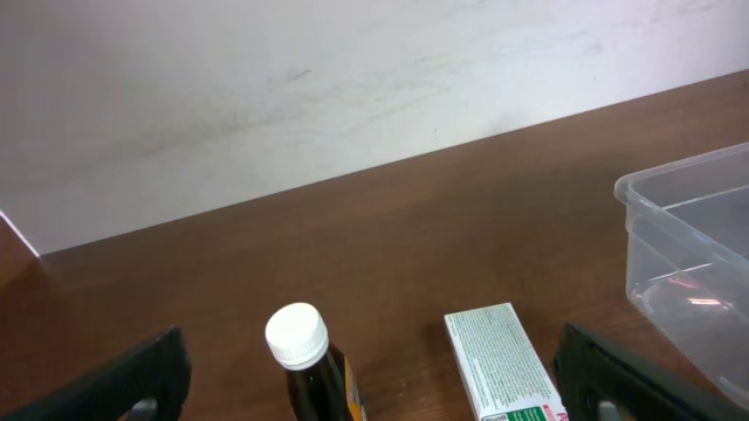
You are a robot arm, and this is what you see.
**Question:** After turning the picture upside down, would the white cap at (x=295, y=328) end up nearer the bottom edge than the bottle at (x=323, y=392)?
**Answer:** yes

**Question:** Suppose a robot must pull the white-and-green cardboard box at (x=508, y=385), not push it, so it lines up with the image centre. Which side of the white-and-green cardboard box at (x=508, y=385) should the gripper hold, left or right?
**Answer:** left

